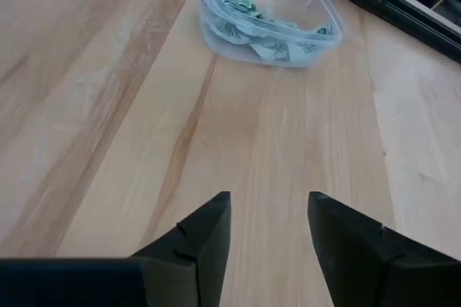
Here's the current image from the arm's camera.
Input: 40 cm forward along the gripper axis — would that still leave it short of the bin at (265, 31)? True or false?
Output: false
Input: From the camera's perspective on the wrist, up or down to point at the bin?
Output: Looks like up.
